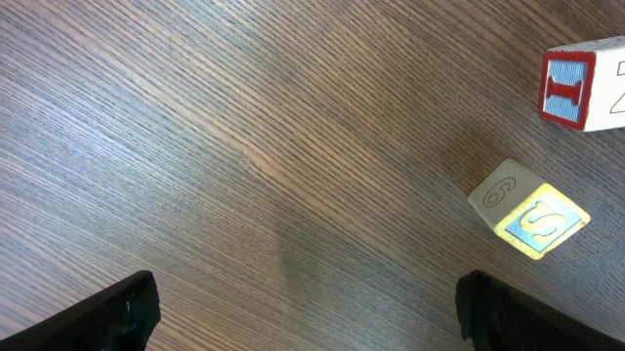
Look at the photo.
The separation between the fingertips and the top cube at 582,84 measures 12.5 cm.
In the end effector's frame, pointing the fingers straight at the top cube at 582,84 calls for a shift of 10.2 cm right and 5.1 cm up.
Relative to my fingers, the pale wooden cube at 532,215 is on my right.
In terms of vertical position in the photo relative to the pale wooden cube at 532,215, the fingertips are further down.
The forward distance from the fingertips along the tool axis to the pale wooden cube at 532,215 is 4.3 cm.
